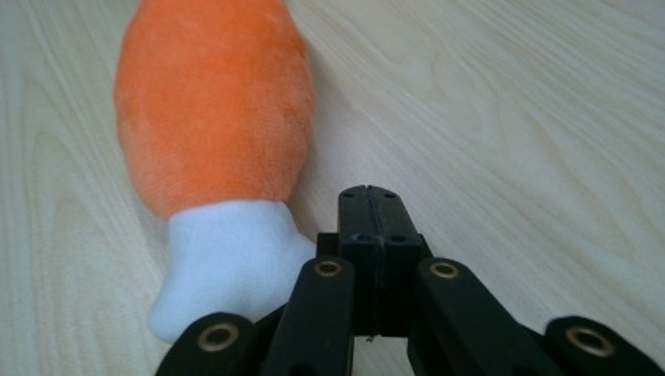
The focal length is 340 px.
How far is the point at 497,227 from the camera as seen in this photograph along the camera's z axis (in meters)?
0.129

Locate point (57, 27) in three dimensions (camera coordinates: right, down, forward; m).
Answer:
(-0.159, -0.093, 0.196)

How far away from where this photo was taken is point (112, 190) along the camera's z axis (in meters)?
0.144

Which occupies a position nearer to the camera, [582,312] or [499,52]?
[582,312]

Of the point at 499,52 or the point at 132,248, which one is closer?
the point at 132,248

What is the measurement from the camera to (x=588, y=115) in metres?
0.152

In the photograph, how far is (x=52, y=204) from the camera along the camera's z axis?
142mm

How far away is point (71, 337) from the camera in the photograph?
0.118m

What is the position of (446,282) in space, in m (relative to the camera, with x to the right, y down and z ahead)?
(0.022, 0.018, 0.064)

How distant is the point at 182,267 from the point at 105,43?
0.163m

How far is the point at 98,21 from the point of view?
0.197 meters

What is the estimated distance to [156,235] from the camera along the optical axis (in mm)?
134

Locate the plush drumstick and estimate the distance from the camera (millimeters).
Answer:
(214, 110), 110 millimeters

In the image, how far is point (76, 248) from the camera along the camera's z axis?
133mm

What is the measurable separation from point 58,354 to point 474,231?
0.503 feet

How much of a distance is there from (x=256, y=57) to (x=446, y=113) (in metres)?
0.088

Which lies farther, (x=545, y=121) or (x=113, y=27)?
(x=113, y=27)
